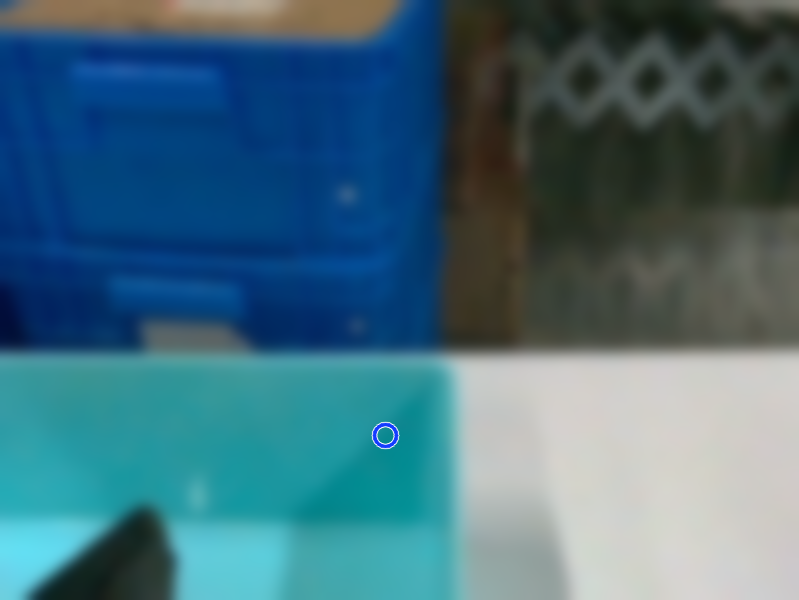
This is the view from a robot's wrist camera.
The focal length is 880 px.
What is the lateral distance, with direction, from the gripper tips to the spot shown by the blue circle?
1.7 inches left to line up with the spot shown by the blue circle.

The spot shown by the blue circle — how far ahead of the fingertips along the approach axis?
Still 10.8 inches.

